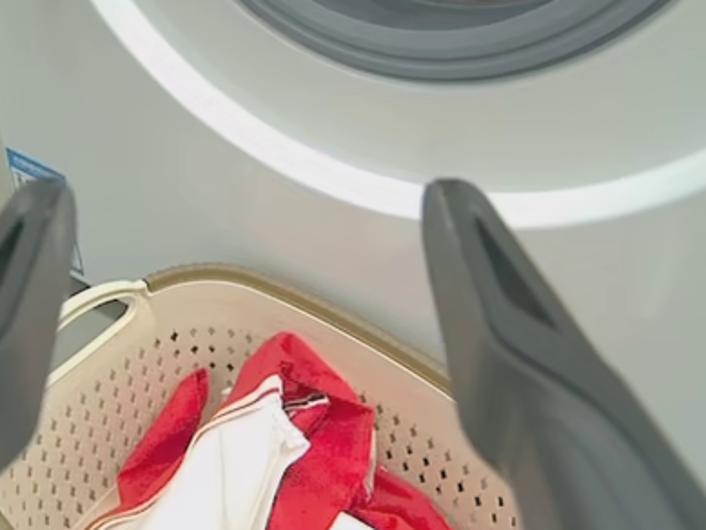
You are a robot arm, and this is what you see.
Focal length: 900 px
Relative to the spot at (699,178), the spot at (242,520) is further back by 6.6 cm.
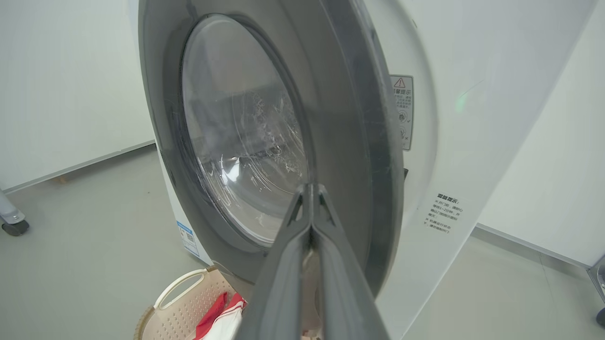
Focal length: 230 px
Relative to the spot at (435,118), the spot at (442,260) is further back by 4.6 cm.
